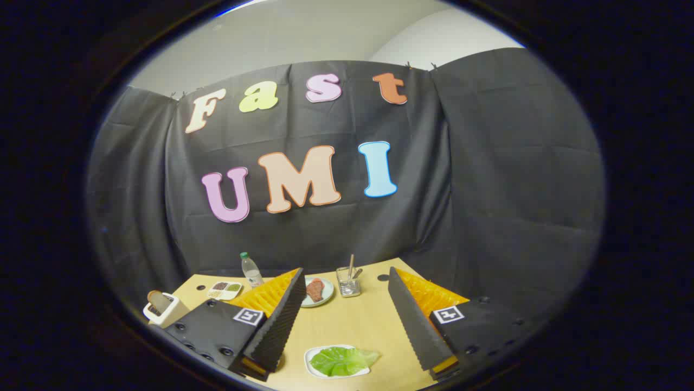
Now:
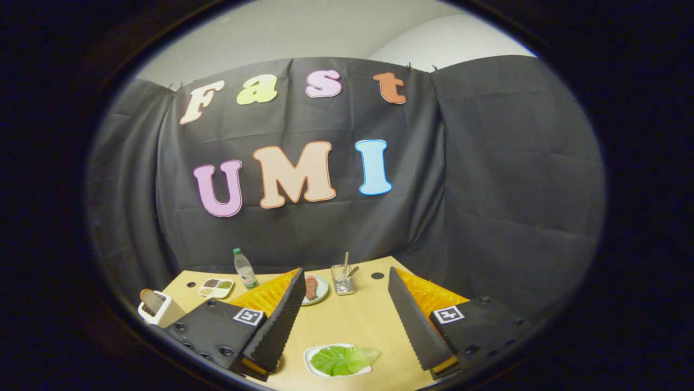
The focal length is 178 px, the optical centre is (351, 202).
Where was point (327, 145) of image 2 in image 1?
[330, 149]
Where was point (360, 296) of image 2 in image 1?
[365, 298]
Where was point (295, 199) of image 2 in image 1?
[300, 203]
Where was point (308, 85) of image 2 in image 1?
[308, 90]
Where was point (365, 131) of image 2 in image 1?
[367, 133]
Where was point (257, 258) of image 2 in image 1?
[266, 262]
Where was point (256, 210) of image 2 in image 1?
[263, 215]
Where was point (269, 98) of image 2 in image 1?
[271, 105]
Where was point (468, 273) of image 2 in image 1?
[476, 274]
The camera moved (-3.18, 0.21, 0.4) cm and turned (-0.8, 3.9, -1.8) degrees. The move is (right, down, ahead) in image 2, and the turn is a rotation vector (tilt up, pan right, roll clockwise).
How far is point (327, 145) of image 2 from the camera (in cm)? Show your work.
Same point in image 1: (330, 149)
Lens distortion: too large to triangulate
Depth by eye ≈ 79.0 cm
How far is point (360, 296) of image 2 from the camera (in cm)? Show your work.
Same point in image 1: (365, 298)
Lens distortion: too large to triangulate
Depth by eye ≈ 57.0 cm
